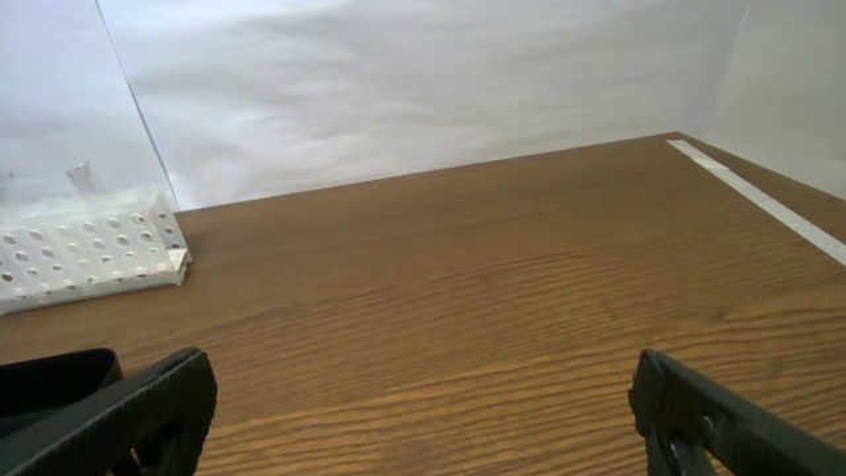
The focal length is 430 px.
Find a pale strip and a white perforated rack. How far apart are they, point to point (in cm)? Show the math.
Pale strip: pixel (797, 224), depth ≈ 45.1 cm
White perforated rack: pixel (93, 246), depth ≈ 41.9 cm
Gap across the image ≈ 71.6 cm
Depth gap = 45.1 − 41.9 = 3.2 cm
Total distance = √(gap across the image² + depth gap²) = √(71.6² + 3.2²) = 71.7 cm
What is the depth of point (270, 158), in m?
0.596
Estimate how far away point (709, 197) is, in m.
0.518
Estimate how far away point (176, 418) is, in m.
0.086
